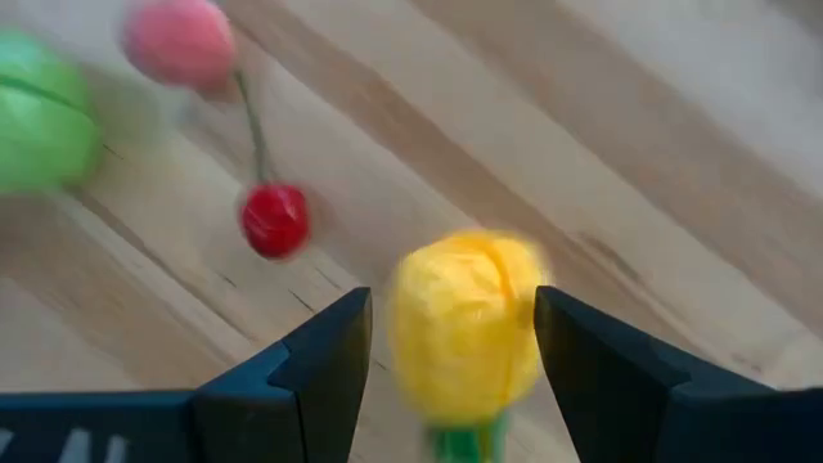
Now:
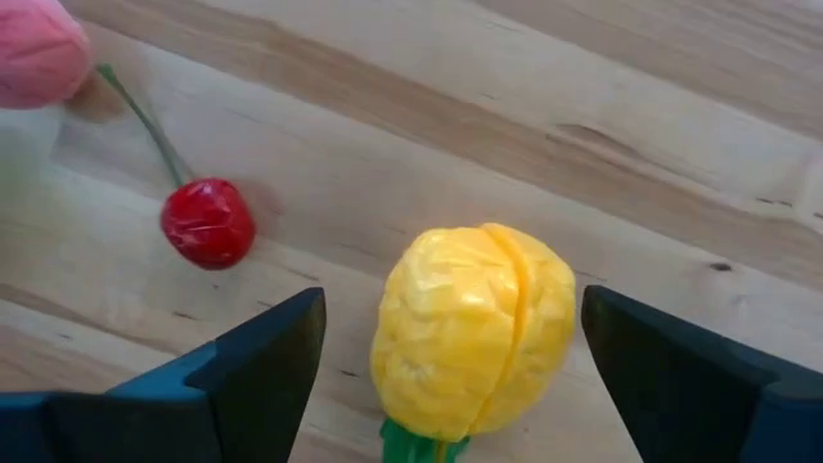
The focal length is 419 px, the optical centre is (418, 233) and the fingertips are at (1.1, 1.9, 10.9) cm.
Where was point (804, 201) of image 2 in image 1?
[774, 371]
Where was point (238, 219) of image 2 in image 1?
[298, 224]
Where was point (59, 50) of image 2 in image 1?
[212, 52]
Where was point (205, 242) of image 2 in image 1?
[268, 236]
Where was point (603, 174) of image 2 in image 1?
[606, 287]
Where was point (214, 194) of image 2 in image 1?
[287, 201]
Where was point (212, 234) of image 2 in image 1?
[276, 232]
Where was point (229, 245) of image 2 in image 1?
[285, 242]
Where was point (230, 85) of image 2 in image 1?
[326, 111]
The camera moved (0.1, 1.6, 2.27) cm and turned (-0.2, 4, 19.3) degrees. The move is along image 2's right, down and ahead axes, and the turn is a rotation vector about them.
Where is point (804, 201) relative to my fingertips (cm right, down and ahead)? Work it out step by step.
In image 1: (774, 371)
Lens distortion: small
Without the rotation = (774, 371) rotated by (0.2, -4, -19.3) degrees = (750, 248)
Disparity in x = 750 - 804 = -54 px
Pixels from centre = 750 - 418 = 332 px
Depth = (focal length * move right - pixels from centre * move ahead) / disparity = (419 * 0.1 - 332 * 2.27) / (-54) = (41.9 - 753.64) / (-54) = -711.74 / (-54) = 13.2 cm
Right of the camera = (x - centre x) * depth / focal length = (804 - 418) * 13.2 / 419 = 12.2 cm
Down from the camera = (y - centre y) * depth / focal length = (201 - 233) * 13.2 / 419 = -1.0 cm
Offset = (right, down, depth) - fingertips = (12.2, -1.0, 13.2) - (1.1, 1.9, 10.9) = (11.1, -2.9, 2.3) cm
Is that point where the fingertips would close? no
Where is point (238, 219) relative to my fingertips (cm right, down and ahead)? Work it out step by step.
In image 1: (298, 224)
Lens distortion: small
Without the rotation = (298, 224) rotated by (0.2, -4, -19.3) degrees = (270, 268)
Disparity in y = 268 - 219 = 49 px
Pixels from centre = 268 - 233 = 35 px
Depth = (focal length * move down - pixels from centre * move ahead) / disparity = (419 * 1.6 - 35 * 2.27) / 49 = (670.4 - 79.45) / 49 = 590.95 / 49 = 12.1 cm
Right of the camera = (x - centre x) * depth / focal length = (238 - 418) * 12.1 / 419 = -5.2 cm
Down from the camera = (y - centre y) * depth / focal length = (219 - 233) * 12.1 / 419 = -0.4 cm
Offset = (right, down, depth) - fingertips = (-5.2, -0.4, 12.1) - (1.1, 1.9, 10.9) = (-6.3, -2.3, 1.2) cm
Is that point where the fingertips would close? no
